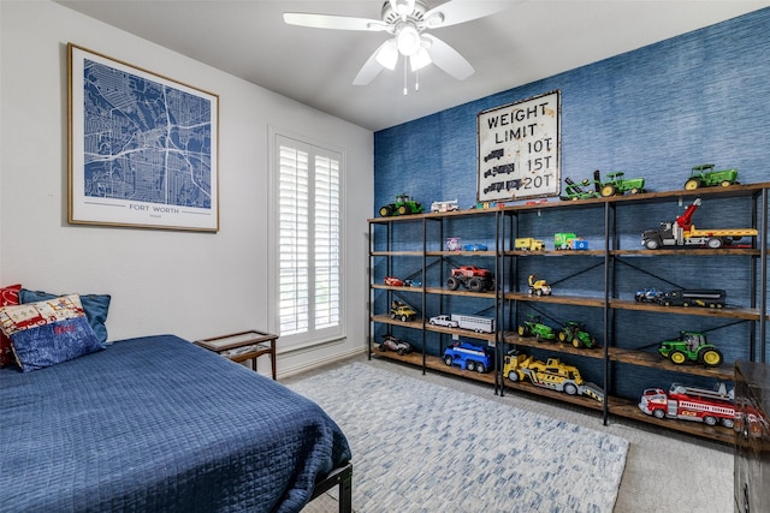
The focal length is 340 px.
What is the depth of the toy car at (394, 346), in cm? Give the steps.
Endpoints: (381, 341), (413, 349)
True span ≈ 37.8 cm
Span in pixels = √((413 - 381)² + (349 - 341)²) = 33 px
Depth = focal length · true span / span in pixels = 340 · 37.8 / 33 = 389.5 cm
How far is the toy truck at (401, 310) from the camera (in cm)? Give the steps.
Endpoints: (390, 312), (416, 312)
True span ≈ 29.8 cm
Span in pixels = 416 - 390 = 26 px
Depth = focal length · true span / span in pixels = 340 · 29.8 / 26 = 389.7 cm
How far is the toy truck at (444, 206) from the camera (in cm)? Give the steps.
Endpoints: (430, 207), (458, 204)
True span ≈ 29.5 cm
Span in pixels = √((458 - 430)² + (207 - 204)²) = 28 px
Depth = focal length · true span / span in pixels = 340 · 29.5 / 28 = 358.2 cm
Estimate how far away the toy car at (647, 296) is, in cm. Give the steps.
Endpoints: (634, 294), (663, 296)
True span ≈ 20.9 cm
Span in pixels = √((663 - 634)² + (296 - 294)²) = 29 px
Depth = focal length · true span / span in pixels = 340 · 20.9 / 29 = 245.0 cm
